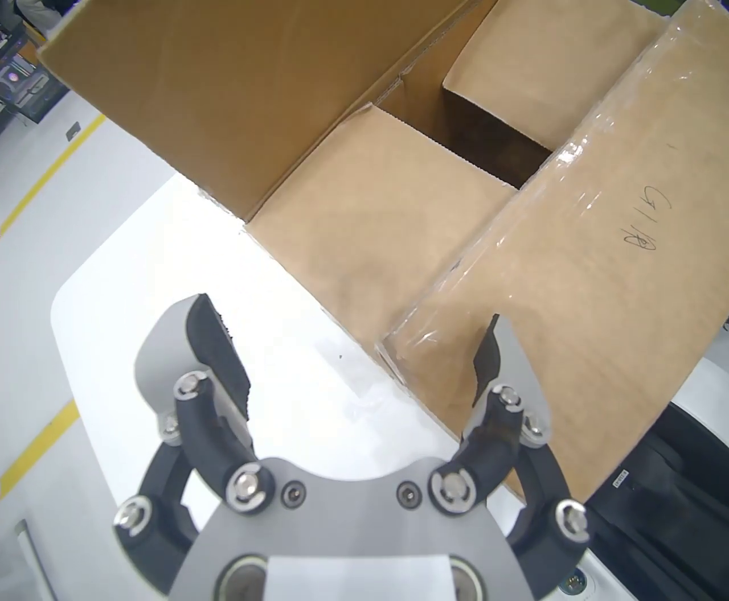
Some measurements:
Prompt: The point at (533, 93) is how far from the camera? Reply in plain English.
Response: Looks like 19.3cm.

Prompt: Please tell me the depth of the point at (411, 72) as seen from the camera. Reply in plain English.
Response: 19.8cm, roughly.

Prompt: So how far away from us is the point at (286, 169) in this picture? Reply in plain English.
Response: Roughly 18.8cm.

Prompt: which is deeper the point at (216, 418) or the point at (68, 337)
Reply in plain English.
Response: The point at (68, 337), I'd say.

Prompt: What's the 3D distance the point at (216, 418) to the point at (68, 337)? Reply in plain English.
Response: The distance is about 55.0cm.

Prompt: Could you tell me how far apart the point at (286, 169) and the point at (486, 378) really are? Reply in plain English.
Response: About 17.8cm, straight-line.

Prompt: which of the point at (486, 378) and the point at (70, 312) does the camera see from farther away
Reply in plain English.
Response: The point at (70, 312) is farther.

